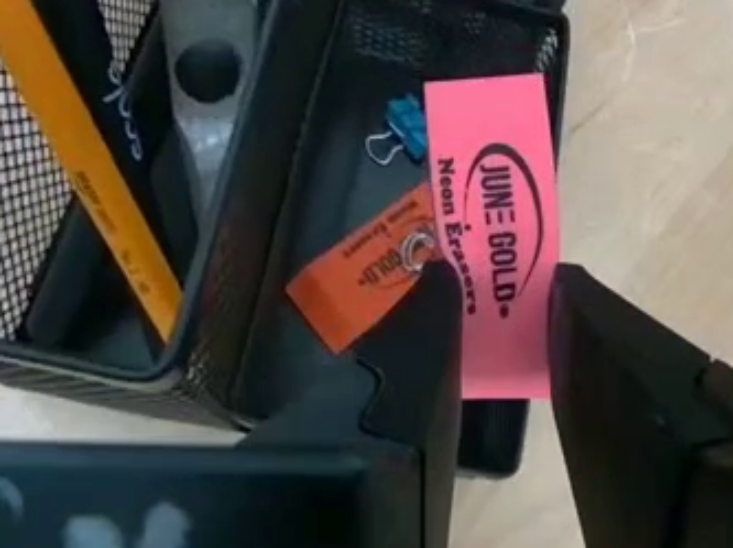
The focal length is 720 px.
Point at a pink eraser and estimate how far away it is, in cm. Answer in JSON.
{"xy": [491, 221], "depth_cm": 11.2}
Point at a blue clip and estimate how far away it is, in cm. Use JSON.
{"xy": [406, 133], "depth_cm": 19.0}
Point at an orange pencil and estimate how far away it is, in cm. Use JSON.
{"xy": [14, 34], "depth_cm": 9.9}
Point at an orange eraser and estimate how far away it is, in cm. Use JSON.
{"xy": [366, 282], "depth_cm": 16.9}
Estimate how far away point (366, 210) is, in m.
0.183
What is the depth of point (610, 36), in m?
0.220
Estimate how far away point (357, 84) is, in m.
0.197
